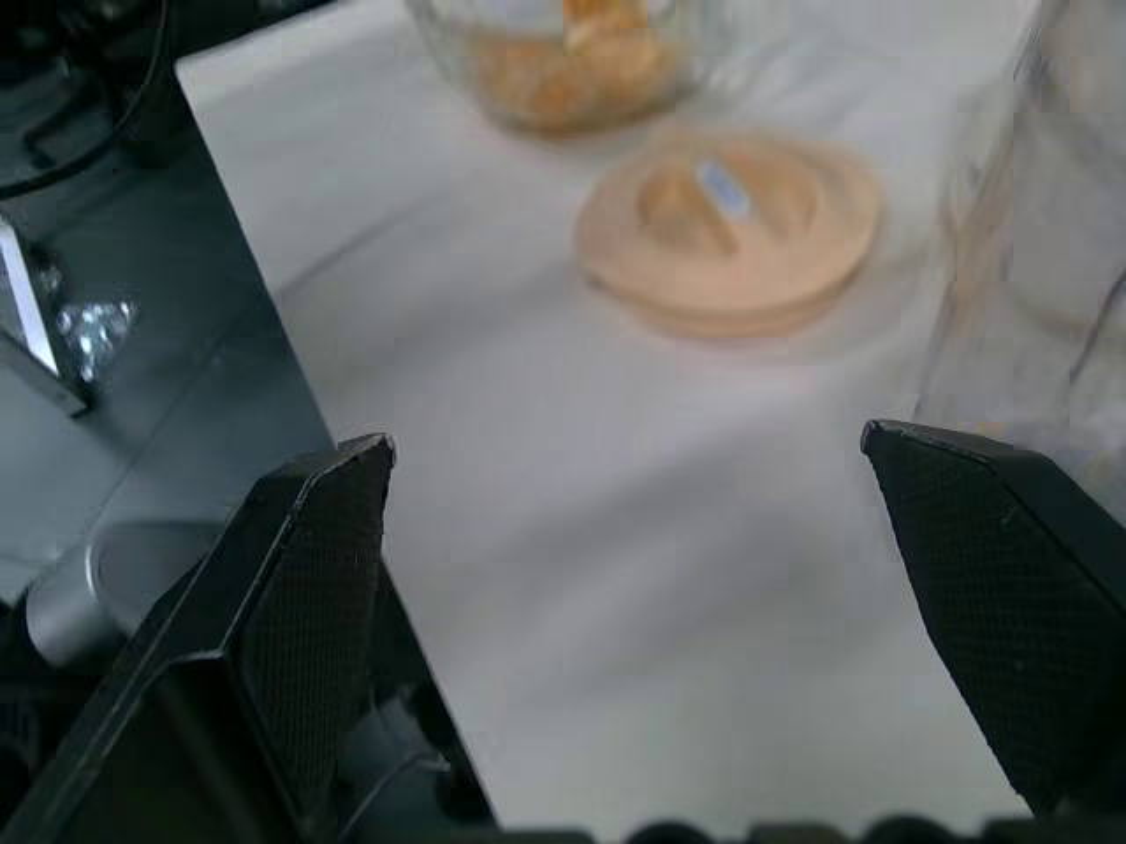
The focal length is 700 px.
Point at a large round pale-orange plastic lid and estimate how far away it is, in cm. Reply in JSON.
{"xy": [725, 236], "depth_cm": 30.5}
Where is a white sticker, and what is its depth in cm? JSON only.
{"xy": [722, 185], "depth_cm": 32.1}
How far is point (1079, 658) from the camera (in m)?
0.062
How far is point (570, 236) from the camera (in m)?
0.343
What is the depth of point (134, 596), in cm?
35.7
